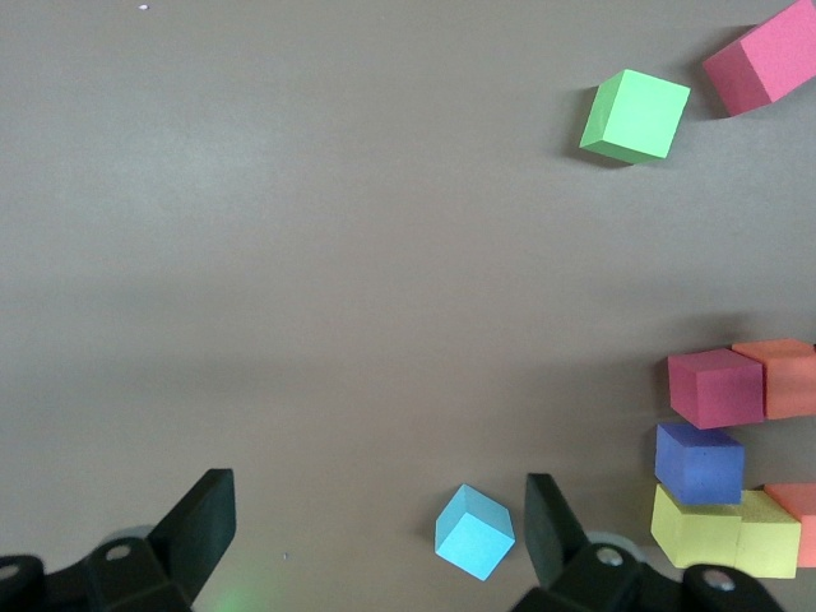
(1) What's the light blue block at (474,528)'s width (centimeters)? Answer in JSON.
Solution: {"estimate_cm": 8.0}
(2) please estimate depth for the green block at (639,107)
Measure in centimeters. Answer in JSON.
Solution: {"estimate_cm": 42.3}
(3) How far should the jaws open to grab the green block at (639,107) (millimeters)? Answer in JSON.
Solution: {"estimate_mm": 78}
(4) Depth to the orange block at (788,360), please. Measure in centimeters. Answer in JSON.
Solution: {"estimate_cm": 46.1}
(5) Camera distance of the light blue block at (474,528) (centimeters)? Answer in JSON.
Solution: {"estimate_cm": 50.8}
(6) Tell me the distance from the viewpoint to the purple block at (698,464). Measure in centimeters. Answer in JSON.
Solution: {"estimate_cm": 48.3}
